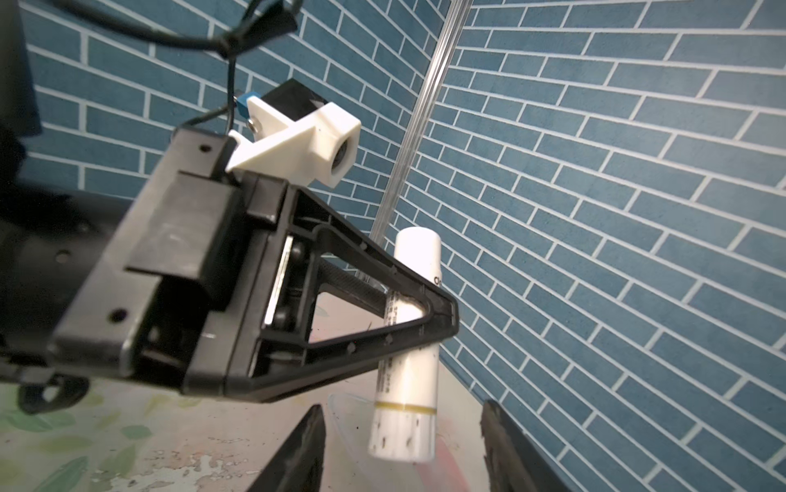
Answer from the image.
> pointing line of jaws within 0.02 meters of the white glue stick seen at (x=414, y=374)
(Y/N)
Y.
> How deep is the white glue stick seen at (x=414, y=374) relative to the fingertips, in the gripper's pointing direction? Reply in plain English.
Roughly 0.013 meters ahead of the tips.
